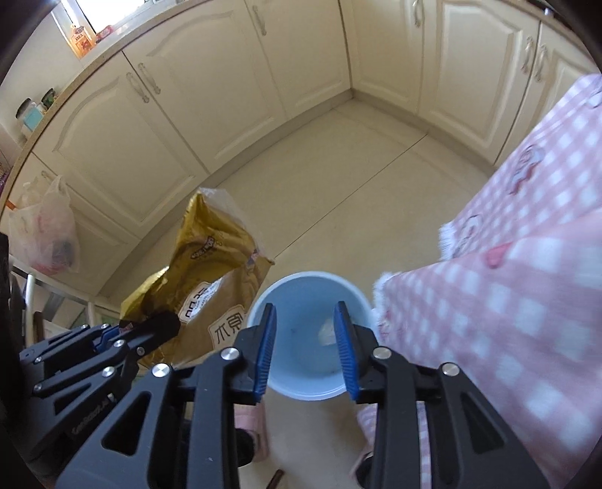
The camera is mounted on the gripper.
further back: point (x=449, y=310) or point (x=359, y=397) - Point (x=449, y=310).
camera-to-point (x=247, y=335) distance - 10 centimetres.
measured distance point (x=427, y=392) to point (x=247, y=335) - 8 centimetres.
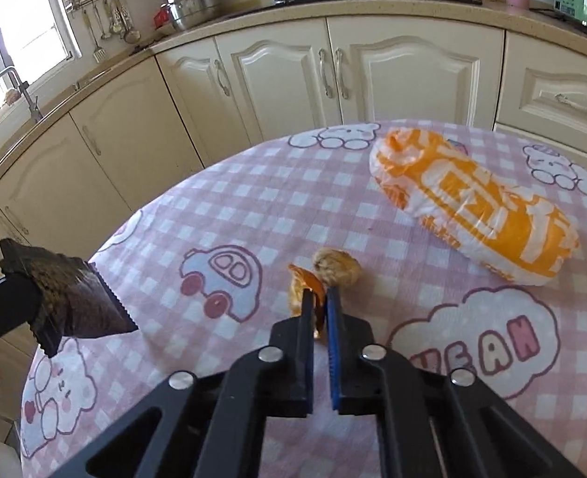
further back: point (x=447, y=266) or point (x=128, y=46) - Point (x=128, y=46).
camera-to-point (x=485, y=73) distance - 42 centimetres.
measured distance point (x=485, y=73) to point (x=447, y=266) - 55 centimetres.
